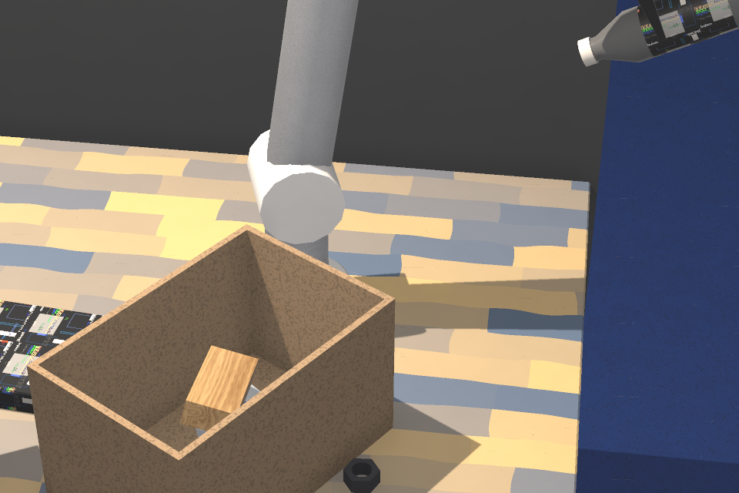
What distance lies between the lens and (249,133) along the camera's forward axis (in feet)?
6.861

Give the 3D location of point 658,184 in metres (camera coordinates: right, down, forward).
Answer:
(0.659, -0.141, 3.663)

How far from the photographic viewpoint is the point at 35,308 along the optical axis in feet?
5.908

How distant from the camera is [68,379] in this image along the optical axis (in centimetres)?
154.2

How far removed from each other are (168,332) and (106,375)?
0.280ft

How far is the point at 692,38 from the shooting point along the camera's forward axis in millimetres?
1707

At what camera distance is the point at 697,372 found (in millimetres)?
3125

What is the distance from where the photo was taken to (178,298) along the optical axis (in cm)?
163.1

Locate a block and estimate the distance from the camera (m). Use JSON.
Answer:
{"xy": [219, 387], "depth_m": 1.534}

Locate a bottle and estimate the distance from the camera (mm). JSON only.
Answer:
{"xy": [676, 26], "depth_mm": 1699}

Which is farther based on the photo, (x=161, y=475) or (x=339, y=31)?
(x=339, y=31)

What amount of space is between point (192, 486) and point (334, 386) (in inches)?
7.63

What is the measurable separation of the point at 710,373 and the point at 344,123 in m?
1.329

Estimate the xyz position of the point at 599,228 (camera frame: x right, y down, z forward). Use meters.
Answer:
(0.503, -0.040, 3.520)

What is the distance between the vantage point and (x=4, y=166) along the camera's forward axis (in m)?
2.087

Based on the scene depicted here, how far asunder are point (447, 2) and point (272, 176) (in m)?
0.383

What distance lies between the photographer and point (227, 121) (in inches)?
82.08

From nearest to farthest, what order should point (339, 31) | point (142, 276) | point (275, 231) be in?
point (339, 31)
point (275, 231)
point (142, 276)

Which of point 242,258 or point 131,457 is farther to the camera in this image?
point 242,258
